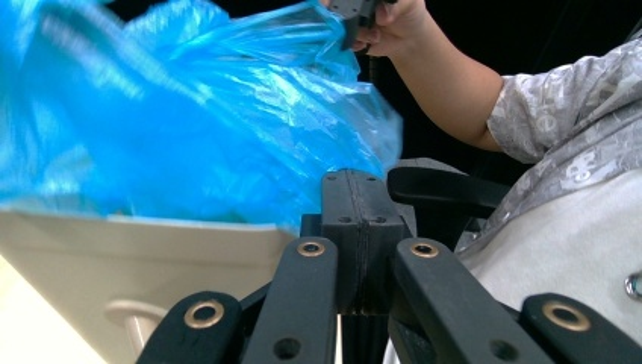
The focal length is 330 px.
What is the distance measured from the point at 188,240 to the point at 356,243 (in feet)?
0.232

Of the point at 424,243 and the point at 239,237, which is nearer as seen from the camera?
the point at 424,243

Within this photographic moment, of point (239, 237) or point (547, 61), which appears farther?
point (547, 61)

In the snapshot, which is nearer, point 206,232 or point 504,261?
point 206,232

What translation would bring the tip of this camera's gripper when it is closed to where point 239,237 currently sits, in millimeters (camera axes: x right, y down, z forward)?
(-39, 13, 7)

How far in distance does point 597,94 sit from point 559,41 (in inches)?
34.27

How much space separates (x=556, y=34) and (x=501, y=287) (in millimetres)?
1044

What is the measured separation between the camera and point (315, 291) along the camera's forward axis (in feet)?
0.198

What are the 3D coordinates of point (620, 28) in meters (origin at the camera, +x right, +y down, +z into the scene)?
(0.800, -0.411, 0.873)

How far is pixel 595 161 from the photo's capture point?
0.988 ft

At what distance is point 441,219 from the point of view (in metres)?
0.544

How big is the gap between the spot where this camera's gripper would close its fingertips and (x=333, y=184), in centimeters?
0.8

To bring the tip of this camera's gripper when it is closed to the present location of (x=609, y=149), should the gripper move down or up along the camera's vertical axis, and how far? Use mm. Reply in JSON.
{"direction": "up", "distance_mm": 37}

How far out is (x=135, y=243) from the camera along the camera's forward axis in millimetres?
125

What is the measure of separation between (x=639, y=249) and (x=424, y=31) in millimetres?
286

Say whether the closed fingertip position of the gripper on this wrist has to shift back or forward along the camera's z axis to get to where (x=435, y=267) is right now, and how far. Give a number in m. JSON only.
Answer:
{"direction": "back", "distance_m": 0.047}

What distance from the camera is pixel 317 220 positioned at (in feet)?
0.311

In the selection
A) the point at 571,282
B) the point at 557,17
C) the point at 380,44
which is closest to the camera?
the point at 571,282

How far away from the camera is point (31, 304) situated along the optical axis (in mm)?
388

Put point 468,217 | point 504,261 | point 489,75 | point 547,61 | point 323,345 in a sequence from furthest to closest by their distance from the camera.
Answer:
point 547,61, point 468,217, point 489,75, point 504,261, point 323,345

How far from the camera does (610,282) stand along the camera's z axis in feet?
0.805

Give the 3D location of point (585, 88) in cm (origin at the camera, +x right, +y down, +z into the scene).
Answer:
(29.1, -10.3, 35.8)

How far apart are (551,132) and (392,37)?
0.224m

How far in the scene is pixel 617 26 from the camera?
0.878m

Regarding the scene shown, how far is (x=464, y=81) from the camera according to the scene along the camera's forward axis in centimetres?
43.6

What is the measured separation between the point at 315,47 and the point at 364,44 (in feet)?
0.596

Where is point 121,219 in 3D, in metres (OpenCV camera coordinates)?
(-0.072, 0.013, 0.119)
